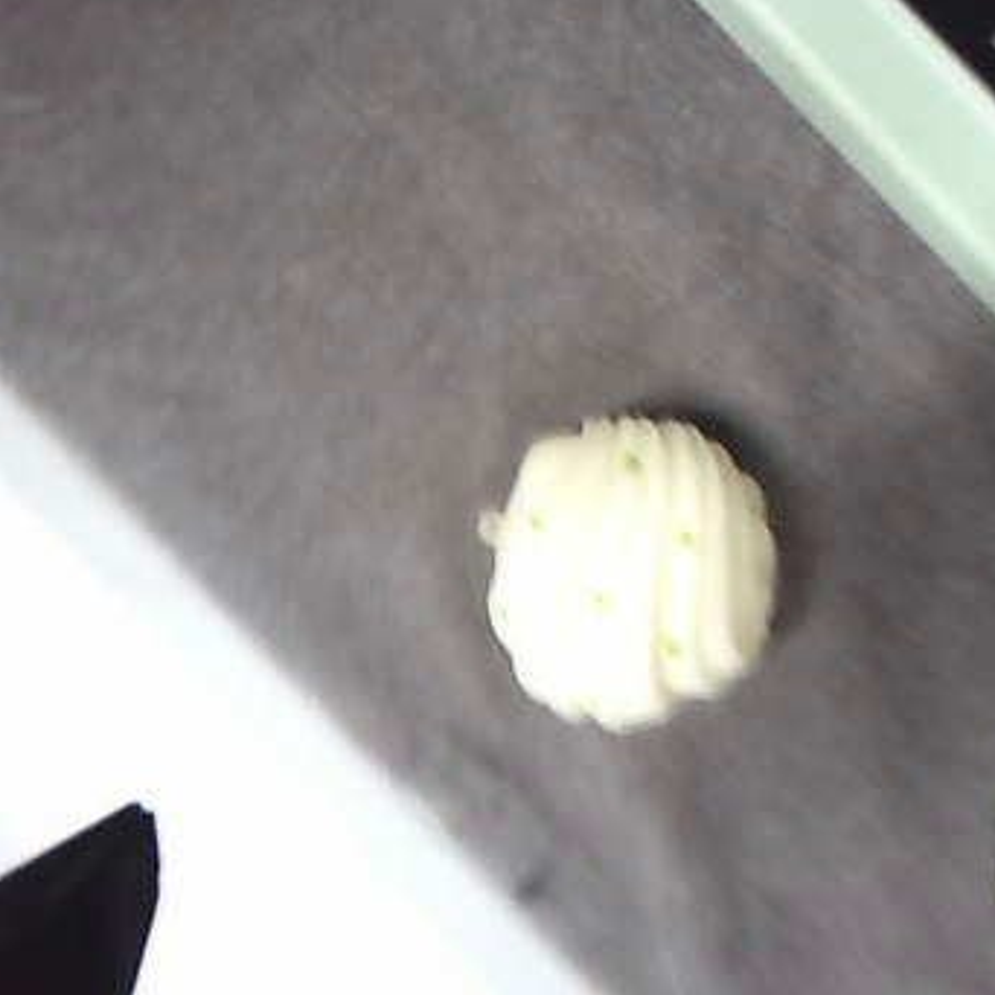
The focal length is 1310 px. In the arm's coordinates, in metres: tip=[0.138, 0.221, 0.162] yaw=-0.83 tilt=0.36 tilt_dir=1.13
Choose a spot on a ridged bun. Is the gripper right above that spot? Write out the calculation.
Ridged bun: at (629, 568)
Going straight down, the gripper lands at: (670, 668)
Error right in the picture ~ -0.007 m
Error up in the picture ~ 0.019 m
Picture right, in the arm's axes = (cos(yaw), sin(yaw)) = (cos(-0.83), sin(-0.83)) = (0.675, -0.738)
Picture up, in the arm's axes = (-sin(yaw), cos(yaw)) = (0.738, 0.675)
Move = error right * picture right + error up * picture up = -0.007 * (0.675, -0.738) + 0.019 * (0.738, 0.675) = (0.009, 0.018) m
Target = tip + move = (0.138, 0.221) + (0.009, 0.018) = (0.147, 0.239) m
Length of the move = sqrt(0.009**2 + 0.018**2) = 0.02012 m
Lined up (within 0.02 m)? 0.02012 >= 0.02, so no
